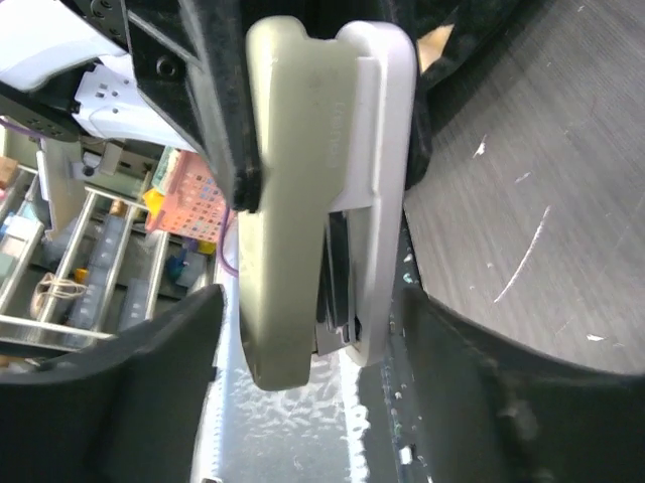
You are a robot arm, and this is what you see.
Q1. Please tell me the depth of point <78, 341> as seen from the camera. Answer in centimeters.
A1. Roughly 336.1 cm.

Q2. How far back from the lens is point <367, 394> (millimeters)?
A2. Somewhere near 384 mm.

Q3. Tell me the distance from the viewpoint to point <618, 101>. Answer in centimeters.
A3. 26.6 cm from the camera.

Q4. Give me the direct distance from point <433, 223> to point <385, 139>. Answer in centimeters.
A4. Looks like 30.3 cm.

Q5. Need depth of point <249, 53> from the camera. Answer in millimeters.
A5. Roughly 88 mm from the viewpoint.

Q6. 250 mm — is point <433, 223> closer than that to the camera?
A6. no

